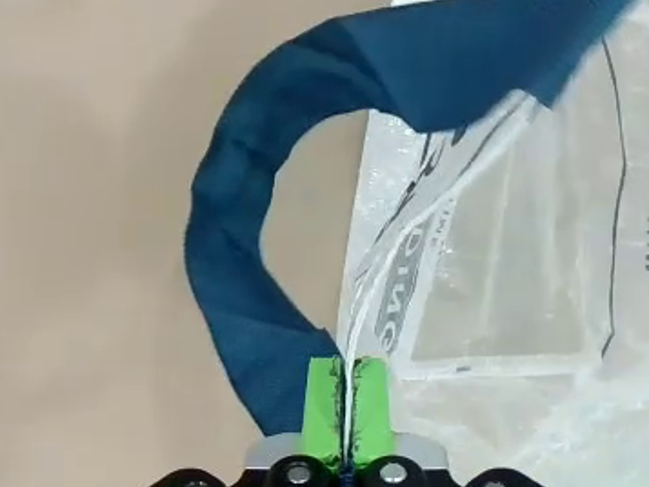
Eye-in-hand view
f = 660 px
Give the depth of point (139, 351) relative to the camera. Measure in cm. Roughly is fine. 37 cm.
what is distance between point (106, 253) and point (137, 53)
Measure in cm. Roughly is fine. 11 cm
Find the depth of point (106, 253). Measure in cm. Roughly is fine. About 35 cm.
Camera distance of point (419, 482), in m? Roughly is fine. Estimated at 0.10 m.
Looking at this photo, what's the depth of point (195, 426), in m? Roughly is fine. Around 0.39 m.
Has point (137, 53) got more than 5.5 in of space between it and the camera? yep
